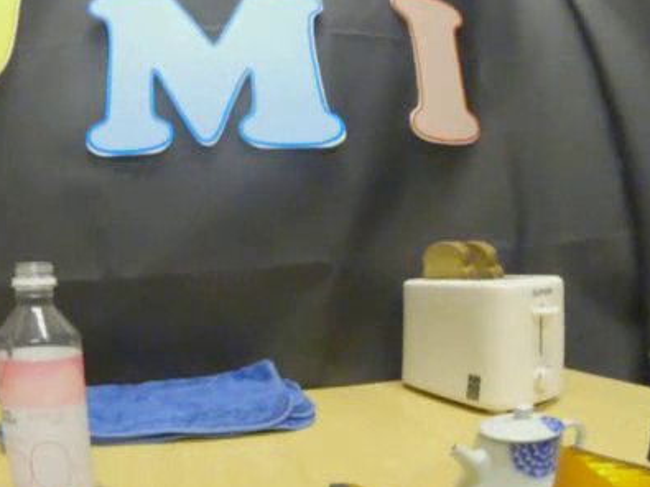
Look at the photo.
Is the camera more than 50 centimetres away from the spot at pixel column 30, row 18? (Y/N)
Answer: Y
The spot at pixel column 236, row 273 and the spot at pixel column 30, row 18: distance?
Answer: Roughly 55.9 centimetres
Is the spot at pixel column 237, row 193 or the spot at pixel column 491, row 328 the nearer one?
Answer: The spot at pixel column 491, row 328
